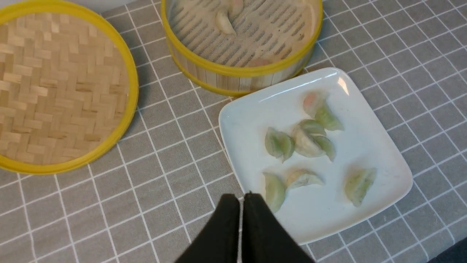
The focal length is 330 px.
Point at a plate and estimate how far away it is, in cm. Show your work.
Pixel: (316, 213)
Endpoints: (279, 83), (349, 227)
Size in pixels = √((349 - 279)² + (227 - 83)²) = 160 px
Actual size ≈ 23.6 cm
Depth = focal length · actual size / size in pixels = 330 · 23.6 / 160 = 48.7 cm
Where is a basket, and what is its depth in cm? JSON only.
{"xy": [234, 81], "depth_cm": 49.6}
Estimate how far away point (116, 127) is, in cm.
49.0
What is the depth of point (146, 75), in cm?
54.7
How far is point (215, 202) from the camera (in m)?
0.466
